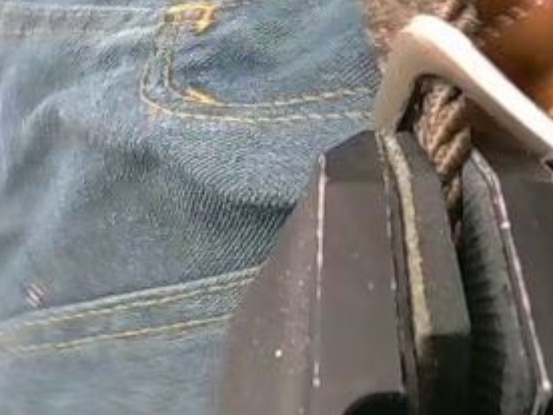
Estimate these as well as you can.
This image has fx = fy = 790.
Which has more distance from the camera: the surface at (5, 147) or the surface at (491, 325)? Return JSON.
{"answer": "surface at (5, 147)"}
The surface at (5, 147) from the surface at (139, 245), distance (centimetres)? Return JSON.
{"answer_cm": 6.6}
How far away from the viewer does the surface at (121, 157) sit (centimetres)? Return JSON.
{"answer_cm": 17.3}
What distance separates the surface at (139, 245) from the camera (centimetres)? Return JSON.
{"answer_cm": 16.9}
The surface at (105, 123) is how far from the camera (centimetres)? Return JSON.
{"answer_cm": 17.9}
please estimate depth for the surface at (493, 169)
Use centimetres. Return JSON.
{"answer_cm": 7.9}
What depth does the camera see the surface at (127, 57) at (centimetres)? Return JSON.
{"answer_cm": 18.7}
